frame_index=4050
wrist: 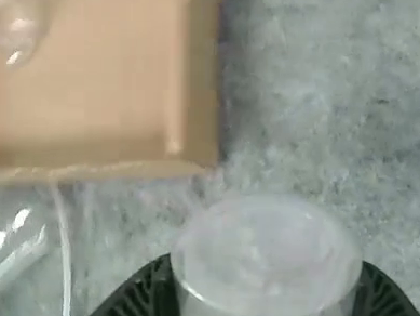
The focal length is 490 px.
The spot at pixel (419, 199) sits two hundred eight millimetres from the camera.
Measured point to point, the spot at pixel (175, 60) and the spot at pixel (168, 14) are seventy-four millimetres apart.
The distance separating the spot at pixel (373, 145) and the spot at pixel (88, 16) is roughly one hundred sixty-two millimetres.
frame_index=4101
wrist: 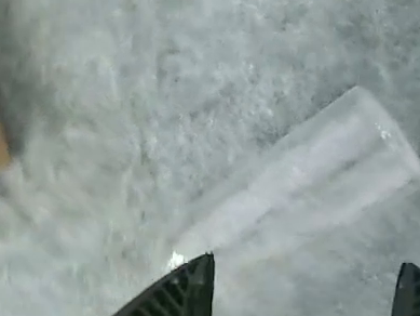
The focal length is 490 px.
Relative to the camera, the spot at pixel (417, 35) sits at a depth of one hundred eighty-three millimetres.
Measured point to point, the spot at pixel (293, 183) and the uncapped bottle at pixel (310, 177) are eight millimetres apart.
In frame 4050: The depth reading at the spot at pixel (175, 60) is one hundred ninety-three millimetres.
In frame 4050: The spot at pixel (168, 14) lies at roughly two hundred fifty-eight millimetres from the camera.
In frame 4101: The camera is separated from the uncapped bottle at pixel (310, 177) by one hundred ninety-four millimetres.
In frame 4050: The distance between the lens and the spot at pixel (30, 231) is two hundred sixty-one millimetres.
